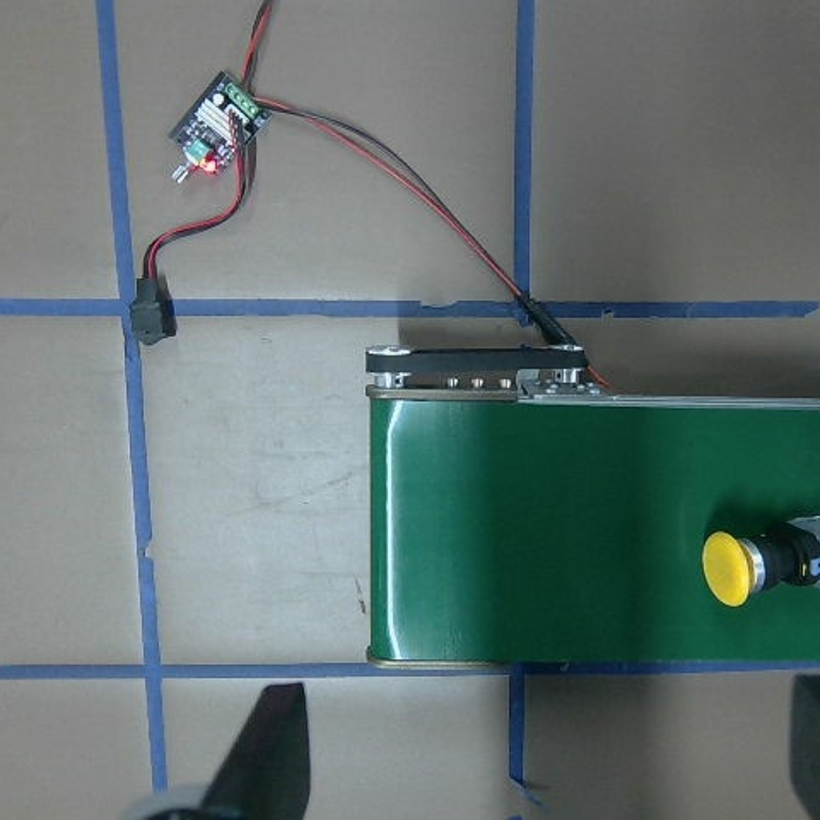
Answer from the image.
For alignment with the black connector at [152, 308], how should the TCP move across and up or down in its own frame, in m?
left by 0.208 meters; up by 0.084 meters
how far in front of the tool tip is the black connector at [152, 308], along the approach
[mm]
approximately 314 millimeters
